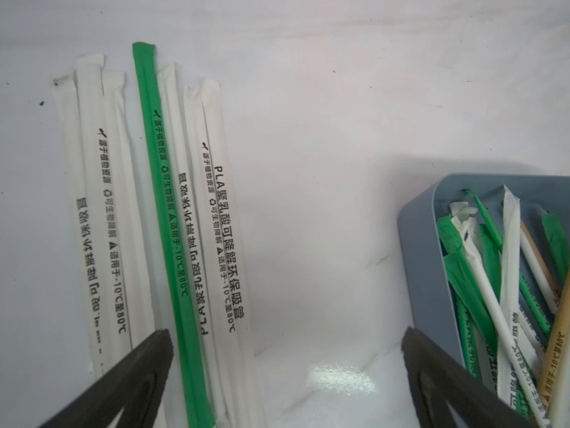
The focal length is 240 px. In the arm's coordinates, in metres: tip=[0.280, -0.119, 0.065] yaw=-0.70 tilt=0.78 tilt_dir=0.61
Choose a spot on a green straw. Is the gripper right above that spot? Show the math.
Green straw: at (171, 248)
Going straight down, the gripper lands at: (266, 323)
Error right in the image: about -0.058 m
Error up in the image: about 0.040 m
Image right, in the arm's axes = (cos(yaw), sin(yaw)) = (cos(-0.70), sin(-0.70)) = (0.765, -0.644)
Image up, in the arm's axes = (-sin(yaw), cos(yaw)) = (0.644, 0.765)
Move = error right * image right + error up * image up = -0.058 * (0.765, -0.644) + 0.040 * (0.644, 0.765) = (-0.019, 0.068) m
Goal = tip + move = (0.280, -0.119) + (-0.019, 0.068) = (0.261, -0.051) m
Distance to move = sqrt((-0.019)^2 + 0.068^2) = 0.071 m
Lined up (within 0.02 m)? 0.071 >= 0.02, so no
